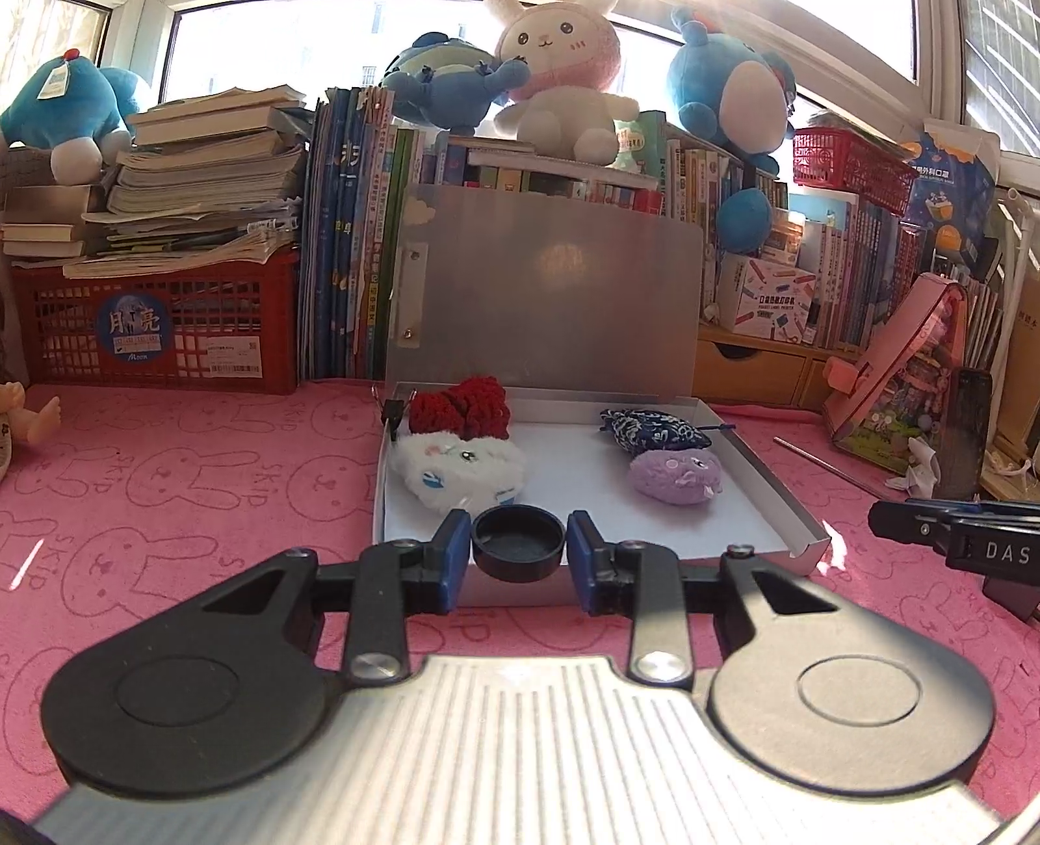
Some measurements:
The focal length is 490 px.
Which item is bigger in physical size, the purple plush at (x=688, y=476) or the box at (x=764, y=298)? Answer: box
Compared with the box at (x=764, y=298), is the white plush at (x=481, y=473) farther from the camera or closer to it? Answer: closer
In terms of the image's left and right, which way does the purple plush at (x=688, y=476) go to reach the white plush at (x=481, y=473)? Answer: left
